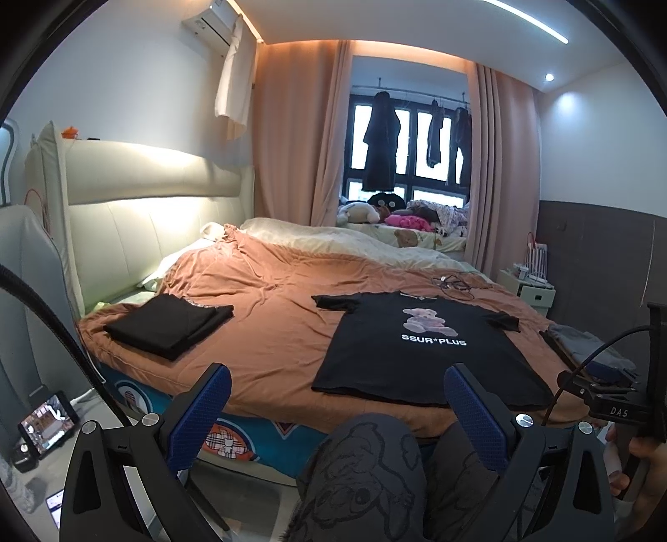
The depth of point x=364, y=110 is 89.6 in.
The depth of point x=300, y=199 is 73.2 in.
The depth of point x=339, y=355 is 21.6 in.
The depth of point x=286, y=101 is 62.0 in.
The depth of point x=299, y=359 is 21.0 in.
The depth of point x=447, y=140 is 83.8 in.
